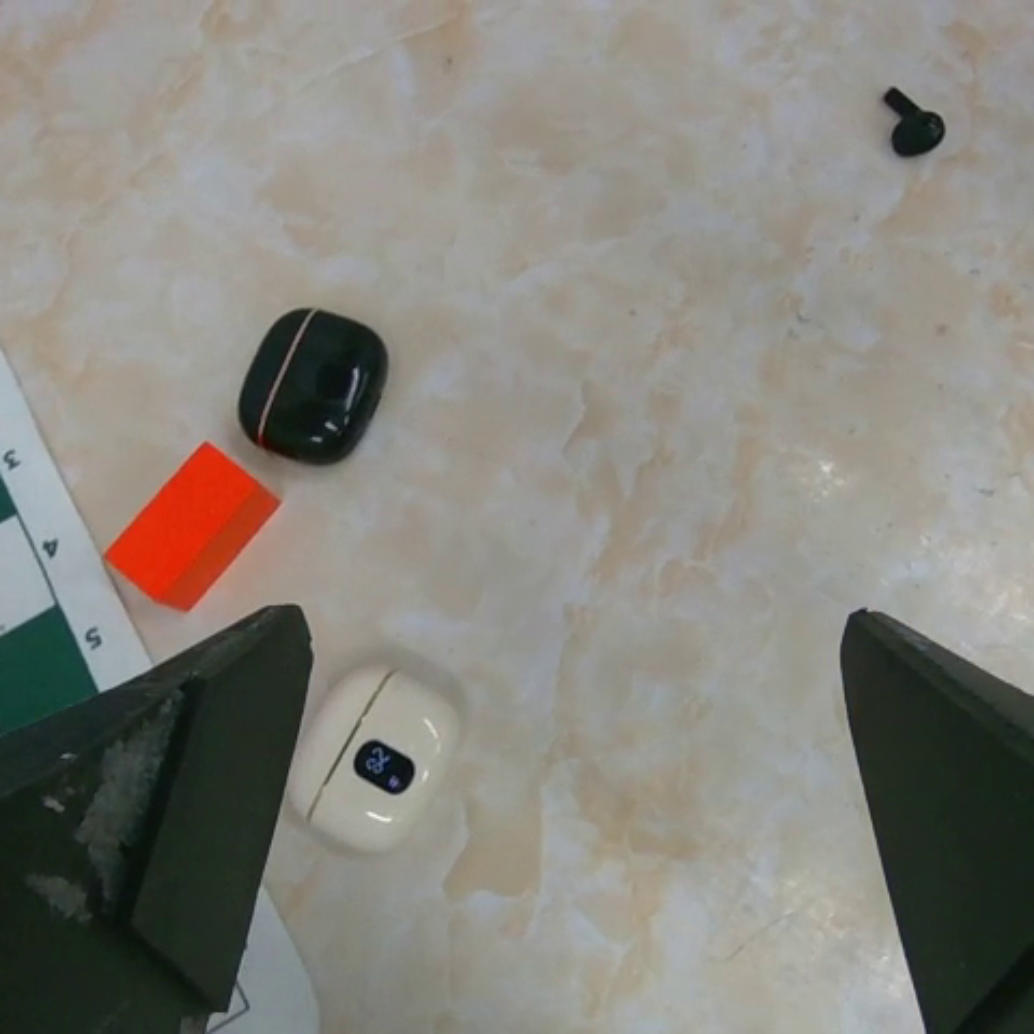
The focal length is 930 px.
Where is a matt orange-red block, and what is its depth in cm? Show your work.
Pixel: (194, 524)
Endpoints: (140, 589), (243, 470)
Span in pixels = √((243 - 140)² + (589 - 470)²) = 157 px
Physical span ≈ 4.9 cm
Distance = focal length · physical span / span in pixels = 930 · 4.9 / 157 = 29.0 cm
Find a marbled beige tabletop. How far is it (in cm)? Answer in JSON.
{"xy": [759, 539], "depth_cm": 31.9}
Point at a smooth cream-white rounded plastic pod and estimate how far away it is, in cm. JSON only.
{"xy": [378, 755], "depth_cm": 28.2}
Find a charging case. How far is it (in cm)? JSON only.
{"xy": [313, 382], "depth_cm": 31.3}
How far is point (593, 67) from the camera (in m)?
0.365
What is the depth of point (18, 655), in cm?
31.5
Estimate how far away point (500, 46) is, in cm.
36.8
